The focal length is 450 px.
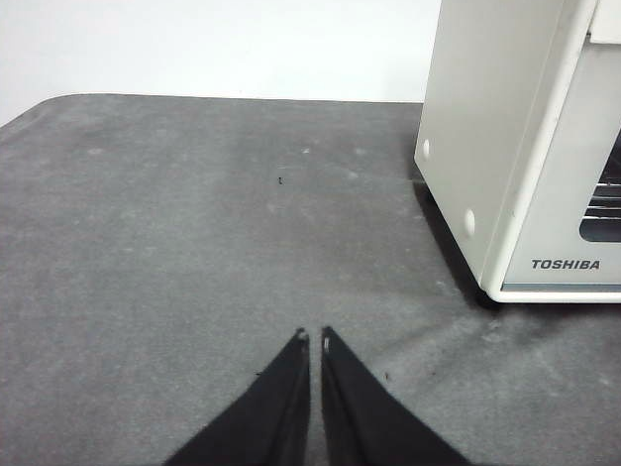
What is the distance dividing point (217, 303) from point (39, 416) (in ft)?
0.379

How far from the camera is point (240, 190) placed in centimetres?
44.6

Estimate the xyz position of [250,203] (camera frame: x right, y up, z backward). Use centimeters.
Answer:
(-5.7, 2.8, -42.3)

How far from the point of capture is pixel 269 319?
0.296 m

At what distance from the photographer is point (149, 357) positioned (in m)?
0.267

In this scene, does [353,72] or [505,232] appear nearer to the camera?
[505,232]

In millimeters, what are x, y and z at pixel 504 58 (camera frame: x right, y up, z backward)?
(108, 98, -251)

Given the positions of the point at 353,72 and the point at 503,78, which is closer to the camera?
the point at 503,78

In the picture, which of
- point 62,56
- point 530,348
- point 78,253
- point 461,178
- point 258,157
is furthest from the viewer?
point 62,56

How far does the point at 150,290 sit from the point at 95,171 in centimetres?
21.7

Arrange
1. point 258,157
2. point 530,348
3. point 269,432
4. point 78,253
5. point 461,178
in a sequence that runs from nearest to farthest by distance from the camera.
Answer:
point 269,432, point 530,348, point 461,178, point 78,253, point 258,157

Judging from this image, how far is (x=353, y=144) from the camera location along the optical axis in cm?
55.4

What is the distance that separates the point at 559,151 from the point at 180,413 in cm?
23.5

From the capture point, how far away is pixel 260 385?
0.089m

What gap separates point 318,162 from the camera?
50.8cm

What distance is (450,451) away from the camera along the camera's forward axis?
0.068 meters

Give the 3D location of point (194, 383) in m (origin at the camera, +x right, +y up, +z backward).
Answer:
(-0.065, -0.084, -0.253)

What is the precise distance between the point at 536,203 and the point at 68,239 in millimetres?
341

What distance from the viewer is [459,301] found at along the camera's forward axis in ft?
1.030

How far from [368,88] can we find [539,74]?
1.624ft

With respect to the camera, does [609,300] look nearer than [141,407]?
No

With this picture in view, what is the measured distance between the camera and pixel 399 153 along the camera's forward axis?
53.3 centimetres

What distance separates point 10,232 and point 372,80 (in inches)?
20.18
